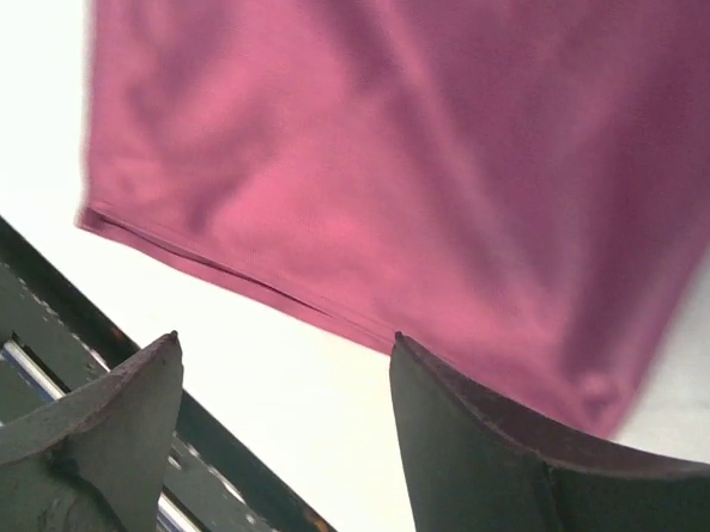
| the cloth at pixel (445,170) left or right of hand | right |
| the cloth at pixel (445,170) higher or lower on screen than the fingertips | higher |
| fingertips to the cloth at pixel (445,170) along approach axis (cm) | 6 |
